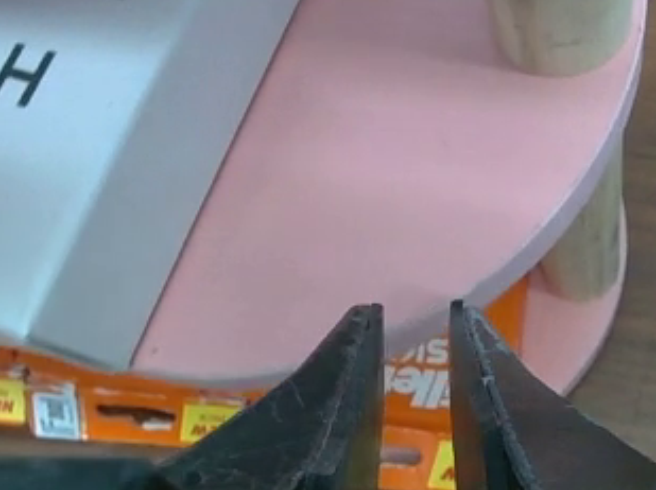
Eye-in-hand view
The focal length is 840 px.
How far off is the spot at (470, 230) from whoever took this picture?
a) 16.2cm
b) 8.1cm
a
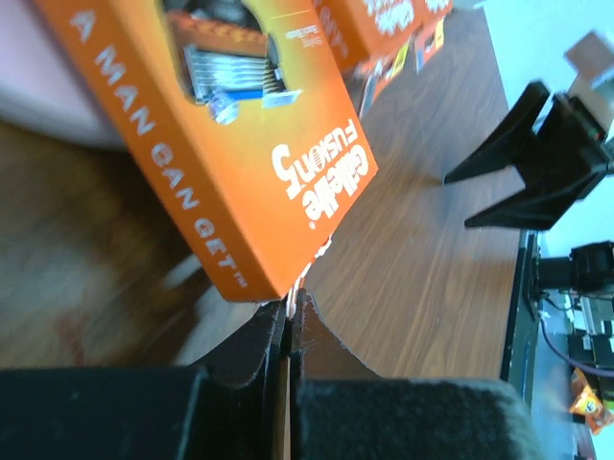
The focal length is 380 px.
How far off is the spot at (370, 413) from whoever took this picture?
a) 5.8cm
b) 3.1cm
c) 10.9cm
b
